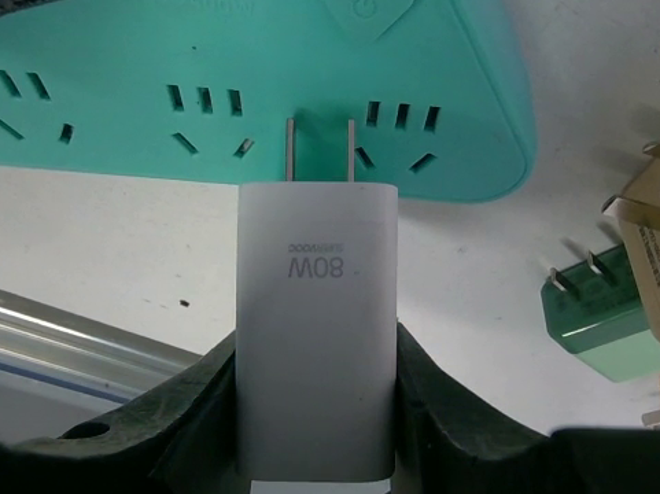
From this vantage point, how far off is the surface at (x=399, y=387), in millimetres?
about 99mm

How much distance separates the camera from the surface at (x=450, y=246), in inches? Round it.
about 8in

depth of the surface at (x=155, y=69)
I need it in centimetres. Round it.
about 11cm

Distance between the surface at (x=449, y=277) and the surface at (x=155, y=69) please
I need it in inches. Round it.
about 5in

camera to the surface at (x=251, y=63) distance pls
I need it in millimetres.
about 108mm

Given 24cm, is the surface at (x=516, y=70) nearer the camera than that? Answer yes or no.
yes

